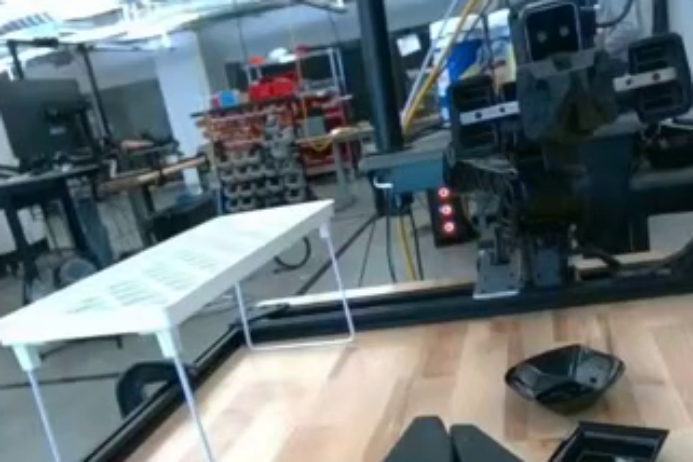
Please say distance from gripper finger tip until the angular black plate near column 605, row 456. 34.5 centimetres
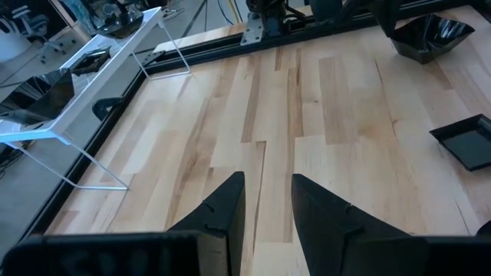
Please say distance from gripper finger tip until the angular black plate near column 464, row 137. 30.8 centimetres
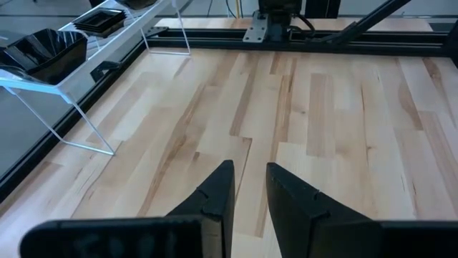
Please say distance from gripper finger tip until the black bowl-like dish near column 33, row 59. 36.3 centimetres
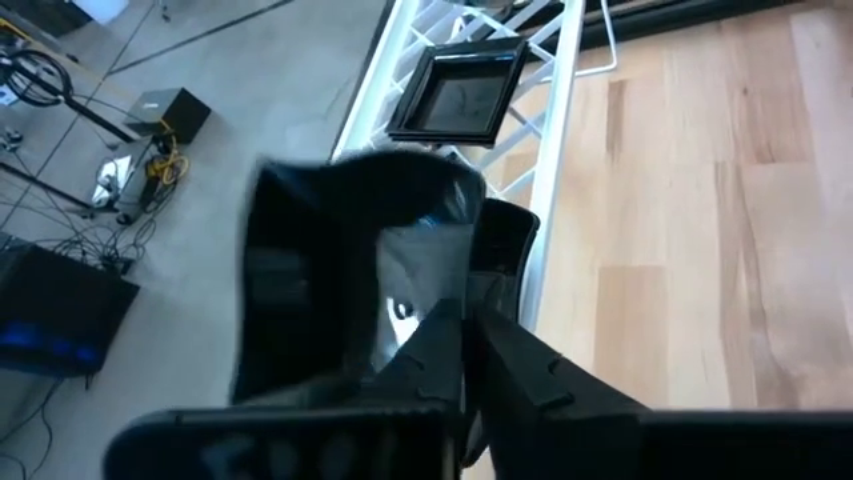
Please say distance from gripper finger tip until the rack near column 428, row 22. 22.8 centimetres
